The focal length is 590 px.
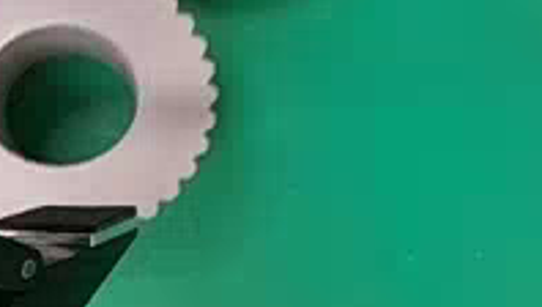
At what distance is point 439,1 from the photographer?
0.312 m

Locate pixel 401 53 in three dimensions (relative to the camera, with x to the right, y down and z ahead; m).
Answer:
(0.069, -0.053, 0.305)

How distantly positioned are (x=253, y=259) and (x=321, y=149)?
0.060 metres

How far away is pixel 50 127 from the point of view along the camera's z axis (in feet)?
0.885

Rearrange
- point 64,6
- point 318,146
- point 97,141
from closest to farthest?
point 64,6 < point 97,141 < point 318,146

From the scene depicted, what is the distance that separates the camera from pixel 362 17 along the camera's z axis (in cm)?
30.1

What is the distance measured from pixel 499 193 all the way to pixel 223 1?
177mm

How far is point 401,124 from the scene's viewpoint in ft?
0.990

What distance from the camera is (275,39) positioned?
292 millimetres

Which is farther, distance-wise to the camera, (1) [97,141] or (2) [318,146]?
(2) [318,146]

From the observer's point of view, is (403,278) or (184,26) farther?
(403,278)

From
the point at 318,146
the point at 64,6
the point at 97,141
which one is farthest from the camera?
the point at 318,146

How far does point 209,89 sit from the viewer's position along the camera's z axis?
0.241 m

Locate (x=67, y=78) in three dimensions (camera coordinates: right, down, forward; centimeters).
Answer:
(-8.5, -3.3, 27.2)

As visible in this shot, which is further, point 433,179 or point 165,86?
point 433,179

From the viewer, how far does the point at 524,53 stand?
322 mm

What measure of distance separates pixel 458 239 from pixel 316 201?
0.080 meters

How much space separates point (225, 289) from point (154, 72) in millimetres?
104

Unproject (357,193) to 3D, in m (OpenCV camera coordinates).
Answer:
(0.043, 0.020, 0.295)

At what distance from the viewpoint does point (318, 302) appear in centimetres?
28.7

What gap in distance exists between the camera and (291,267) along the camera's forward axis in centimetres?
28.6

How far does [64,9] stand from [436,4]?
18.6 cm

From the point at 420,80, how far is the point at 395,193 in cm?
6.1
